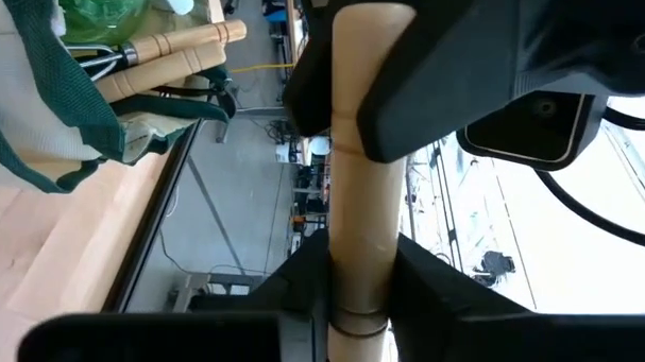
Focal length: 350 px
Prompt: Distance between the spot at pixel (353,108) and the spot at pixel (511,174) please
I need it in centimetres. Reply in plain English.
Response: ~419.5cm

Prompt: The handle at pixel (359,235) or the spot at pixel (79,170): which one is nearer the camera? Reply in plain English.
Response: It's the handle at pixel (359,235).

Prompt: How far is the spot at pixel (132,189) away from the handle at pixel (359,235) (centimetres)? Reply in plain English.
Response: About 41.2cm.

